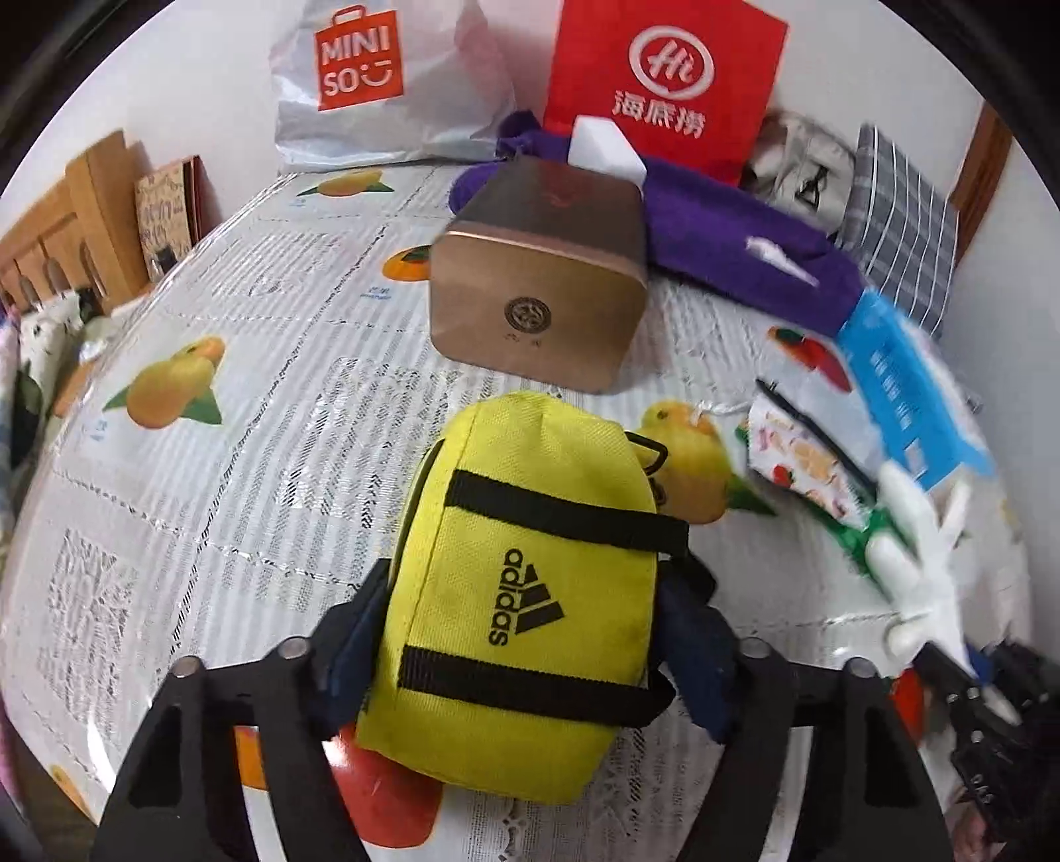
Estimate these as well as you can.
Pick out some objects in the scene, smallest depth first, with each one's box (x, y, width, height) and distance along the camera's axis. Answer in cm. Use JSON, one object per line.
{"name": "brown metal tin box", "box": [430, 156, 217, 236], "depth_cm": 13.2}
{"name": "purple cloth", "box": [449, 111, 414, 226], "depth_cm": 30.6}

